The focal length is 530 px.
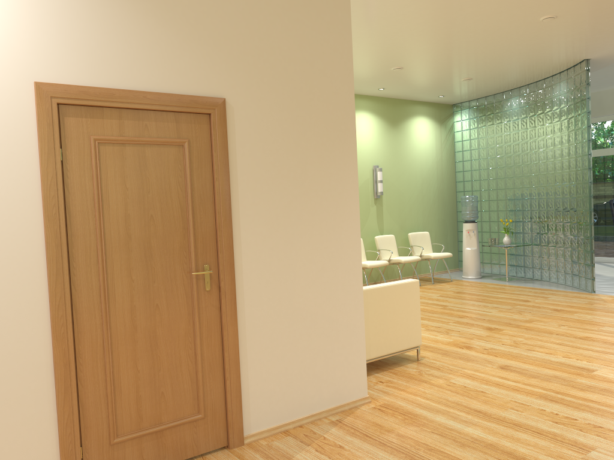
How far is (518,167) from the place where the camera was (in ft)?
30.8

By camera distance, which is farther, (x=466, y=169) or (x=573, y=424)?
(x=466, y=169)

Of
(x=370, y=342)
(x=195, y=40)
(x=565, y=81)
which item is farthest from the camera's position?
(x=565, y=81)

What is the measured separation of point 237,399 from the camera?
3239mm

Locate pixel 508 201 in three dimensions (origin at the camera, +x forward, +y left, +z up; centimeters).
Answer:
(965, -366, 52)

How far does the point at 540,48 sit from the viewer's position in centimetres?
687

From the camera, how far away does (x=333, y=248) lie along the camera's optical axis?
12.1ft

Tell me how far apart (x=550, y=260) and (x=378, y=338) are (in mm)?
5510

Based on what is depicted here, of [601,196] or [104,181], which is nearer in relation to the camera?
[104,181]

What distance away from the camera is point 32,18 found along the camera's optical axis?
8.51 feet

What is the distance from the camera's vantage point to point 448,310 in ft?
22.9

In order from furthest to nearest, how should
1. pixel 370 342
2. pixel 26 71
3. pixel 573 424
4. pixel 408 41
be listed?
pixel 408 41 > pixel 370 342 > pixel 573 424 > pixel 26 71

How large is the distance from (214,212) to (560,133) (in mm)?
7043

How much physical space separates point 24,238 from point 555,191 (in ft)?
26.5

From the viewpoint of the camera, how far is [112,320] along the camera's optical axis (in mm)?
2833

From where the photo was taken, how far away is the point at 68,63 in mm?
2687

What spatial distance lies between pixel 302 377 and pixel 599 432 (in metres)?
1.84

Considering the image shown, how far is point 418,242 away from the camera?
9755 millimetres

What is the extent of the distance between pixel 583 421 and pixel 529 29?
4.49 meters

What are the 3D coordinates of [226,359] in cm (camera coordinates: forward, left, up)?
(320, 48, -78)

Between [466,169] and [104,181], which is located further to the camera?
[466,169]

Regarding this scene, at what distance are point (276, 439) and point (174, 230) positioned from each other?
57.3 inches

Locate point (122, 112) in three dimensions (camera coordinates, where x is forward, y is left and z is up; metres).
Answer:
(2.86, 0.99, 0.63)
